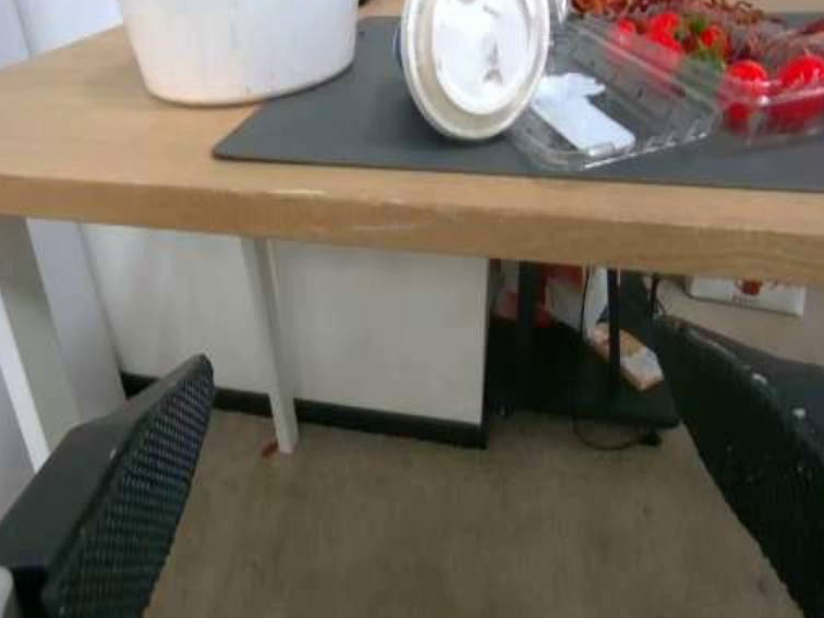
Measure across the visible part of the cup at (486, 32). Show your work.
Actual size ≈ 8.8 cm
Endpoints: (400, 32), (549, 32)
Size in pixels = 549 - 400 = 149 px
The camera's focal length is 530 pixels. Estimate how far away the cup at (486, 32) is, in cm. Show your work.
Distance = focal length * actual size / size in pixels = 530 * 8.8 / 149 = 31.3 cm
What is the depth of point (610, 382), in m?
1.201
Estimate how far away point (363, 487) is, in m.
1.113
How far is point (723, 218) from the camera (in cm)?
24.7
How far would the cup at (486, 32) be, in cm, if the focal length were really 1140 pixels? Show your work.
Distance = focal length * actual size / size in pixels = 1140 * 8.8 / 149 = 67.3 cm
